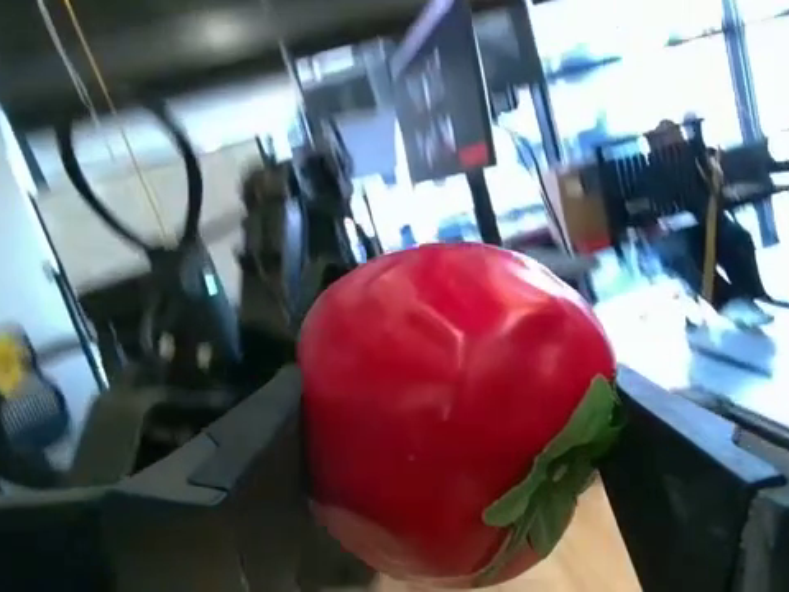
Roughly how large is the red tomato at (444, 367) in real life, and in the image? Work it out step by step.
Real span ≈ 6.1 cm
Opposite edges: (335, 535), (519, 255)
Apparent span = √((519 − 335)² + (535 − 255)²) = 335 px
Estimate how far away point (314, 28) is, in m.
3.166
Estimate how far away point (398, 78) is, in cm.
122.9
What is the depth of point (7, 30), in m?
2.843
